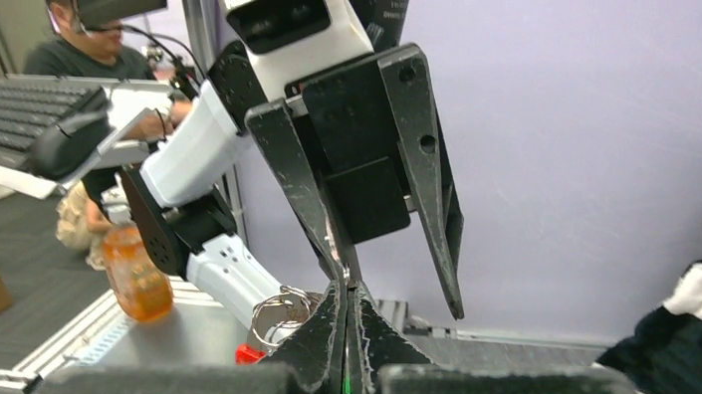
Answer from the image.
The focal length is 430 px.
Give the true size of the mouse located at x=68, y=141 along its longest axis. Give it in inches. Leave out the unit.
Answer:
4
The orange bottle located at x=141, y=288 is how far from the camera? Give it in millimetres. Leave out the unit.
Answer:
726
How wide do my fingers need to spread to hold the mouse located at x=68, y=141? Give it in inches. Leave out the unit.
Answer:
2
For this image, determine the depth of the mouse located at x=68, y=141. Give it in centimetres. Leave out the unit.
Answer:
46
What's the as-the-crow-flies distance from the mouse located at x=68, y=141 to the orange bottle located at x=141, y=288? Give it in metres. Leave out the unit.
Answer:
0.33
